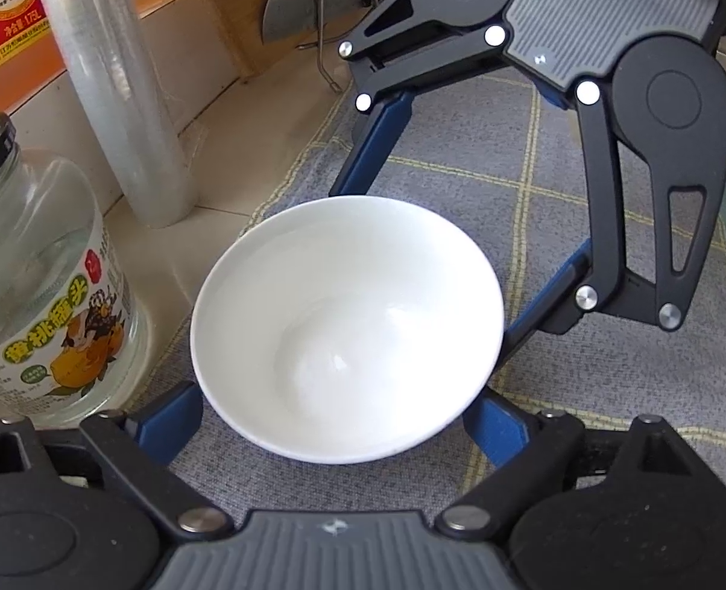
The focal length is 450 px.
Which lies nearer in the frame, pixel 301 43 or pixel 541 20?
pixel 541 20

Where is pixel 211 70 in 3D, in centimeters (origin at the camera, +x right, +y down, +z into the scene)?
(-13.4, -20.1, 35.1)

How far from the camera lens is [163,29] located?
10.90 inches

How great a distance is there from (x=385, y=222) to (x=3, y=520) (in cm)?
16.2

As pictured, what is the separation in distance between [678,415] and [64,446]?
23.2cm

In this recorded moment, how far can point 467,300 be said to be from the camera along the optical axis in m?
0.162

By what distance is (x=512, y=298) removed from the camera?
213mm

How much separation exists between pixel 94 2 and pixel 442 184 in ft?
0.744

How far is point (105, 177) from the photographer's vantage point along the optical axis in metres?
0.270

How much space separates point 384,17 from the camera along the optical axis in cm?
15.8

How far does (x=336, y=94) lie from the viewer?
1.149 ft

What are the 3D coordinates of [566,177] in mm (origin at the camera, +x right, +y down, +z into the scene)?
(138, -77, 273)

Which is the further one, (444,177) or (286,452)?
(444,177)

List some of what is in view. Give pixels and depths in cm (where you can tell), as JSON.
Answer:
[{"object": "racked knife", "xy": [309, 3], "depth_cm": 30.6}, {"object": "grey checked mat", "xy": [611, 359], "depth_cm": 19.1}, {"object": "cling-film roll", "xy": [99, 45]}, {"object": "plain white bowl", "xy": [346, 323], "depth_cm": 18.6}]

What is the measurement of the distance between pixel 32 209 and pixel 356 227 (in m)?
0.130

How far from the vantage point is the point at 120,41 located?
18.0 centimetres

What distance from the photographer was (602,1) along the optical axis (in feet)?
0.337

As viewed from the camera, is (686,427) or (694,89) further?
(686,427)
